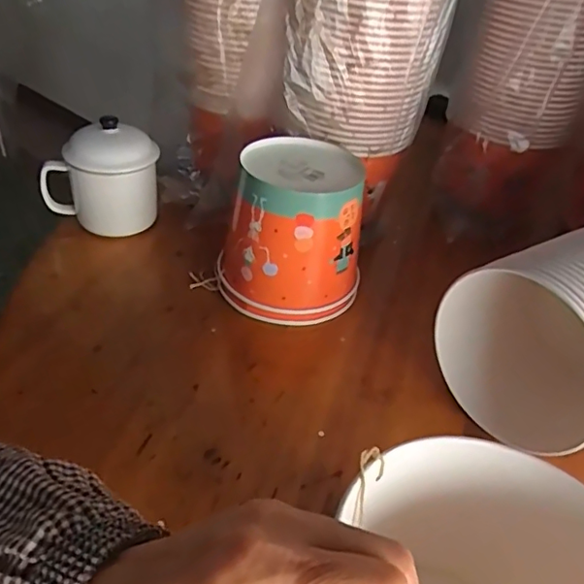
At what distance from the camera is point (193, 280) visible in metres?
0.649

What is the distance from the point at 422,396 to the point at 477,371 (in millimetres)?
69

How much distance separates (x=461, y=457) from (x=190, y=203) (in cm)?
52.2

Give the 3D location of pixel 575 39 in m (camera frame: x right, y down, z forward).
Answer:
(0.324, -0.288, 0.637)

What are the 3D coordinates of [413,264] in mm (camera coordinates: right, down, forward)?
(159, -36, 728)

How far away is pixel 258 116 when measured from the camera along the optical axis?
27.04 inches

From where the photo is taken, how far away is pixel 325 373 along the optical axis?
56.0 cm

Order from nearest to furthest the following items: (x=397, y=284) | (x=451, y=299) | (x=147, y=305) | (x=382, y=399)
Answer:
(x=451, y=299) → (x=382, y=399) → (x=147, y=305) → (x=397, y=284)

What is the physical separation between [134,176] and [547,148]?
520mm

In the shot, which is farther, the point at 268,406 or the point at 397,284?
the point at 397,284

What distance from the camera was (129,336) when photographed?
56.6 cm

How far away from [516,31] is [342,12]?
244mm

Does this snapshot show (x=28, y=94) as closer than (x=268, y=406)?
No

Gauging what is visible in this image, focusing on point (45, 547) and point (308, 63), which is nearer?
point (45, 547)

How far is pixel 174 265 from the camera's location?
67.6 cm

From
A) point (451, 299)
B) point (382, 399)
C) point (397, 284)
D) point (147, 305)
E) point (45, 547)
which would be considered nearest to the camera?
point (45, 547)

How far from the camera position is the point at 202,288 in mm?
637

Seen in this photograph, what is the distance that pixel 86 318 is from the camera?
1.903 feet

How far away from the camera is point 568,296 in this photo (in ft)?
1.395

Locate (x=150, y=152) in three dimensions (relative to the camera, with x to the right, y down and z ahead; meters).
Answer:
(-0.169, -0.166, 0.667)

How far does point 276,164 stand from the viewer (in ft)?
1.882

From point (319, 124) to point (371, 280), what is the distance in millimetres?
193

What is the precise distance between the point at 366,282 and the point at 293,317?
0.117 m
